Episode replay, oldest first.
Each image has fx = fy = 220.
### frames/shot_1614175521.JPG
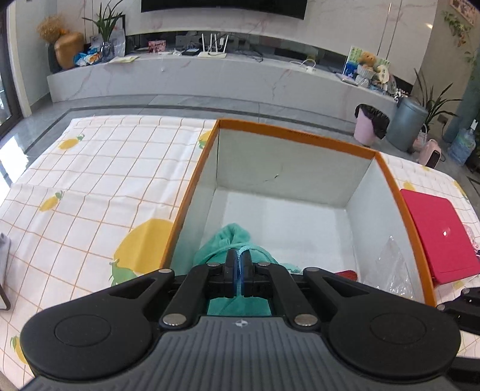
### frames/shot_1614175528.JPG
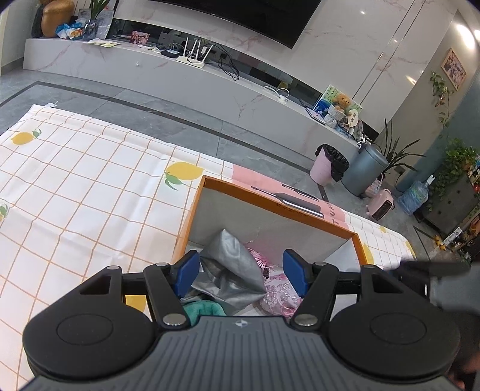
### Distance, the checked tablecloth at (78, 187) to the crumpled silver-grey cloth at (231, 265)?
Roughly 237 mm.

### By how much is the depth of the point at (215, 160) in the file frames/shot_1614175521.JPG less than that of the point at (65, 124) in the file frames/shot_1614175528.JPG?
43 mm.

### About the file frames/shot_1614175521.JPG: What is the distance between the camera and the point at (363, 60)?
Roughly 1300 mm.

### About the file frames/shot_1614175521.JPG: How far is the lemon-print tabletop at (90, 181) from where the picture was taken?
Roughly 309 mm.

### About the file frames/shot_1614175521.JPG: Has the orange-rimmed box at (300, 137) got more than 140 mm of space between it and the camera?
Yes.

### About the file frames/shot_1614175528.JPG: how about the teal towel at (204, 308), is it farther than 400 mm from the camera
No.

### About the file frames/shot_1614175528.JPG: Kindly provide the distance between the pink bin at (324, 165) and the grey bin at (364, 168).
Roughly 449 mm.

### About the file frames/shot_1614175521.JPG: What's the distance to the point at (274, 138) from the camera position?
Roughly 257 mm.

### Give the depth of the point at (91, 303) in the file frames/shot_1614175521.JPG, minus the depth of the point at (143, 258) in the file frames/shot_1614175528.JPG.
-184 mm.

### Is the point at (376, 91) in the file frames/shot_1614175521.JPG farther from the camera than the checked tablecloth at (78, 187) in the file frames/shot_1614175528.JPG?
Yes.

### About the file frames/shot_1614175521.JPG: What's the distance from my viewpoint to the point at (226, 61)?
Roughly 1302 mm.

